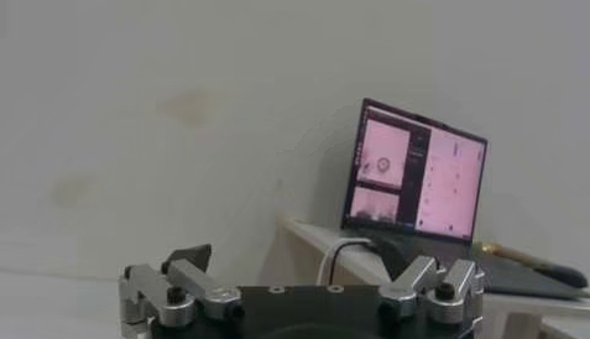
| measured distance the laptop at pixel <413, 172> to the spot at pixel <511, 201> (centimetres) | 40.7 |
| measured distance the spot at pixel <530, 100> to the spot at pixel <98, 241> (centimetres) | 108.2 |
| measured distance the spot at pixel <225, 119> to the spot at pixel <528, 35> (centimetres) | 83.1 |
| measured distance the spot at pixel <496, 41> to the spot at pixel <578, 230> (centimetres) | 63.7 |
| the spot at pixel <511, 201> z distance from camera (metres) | 1.101 |
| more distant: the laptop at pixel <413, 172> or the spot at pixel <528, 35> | spot at pixel <528, 35> |
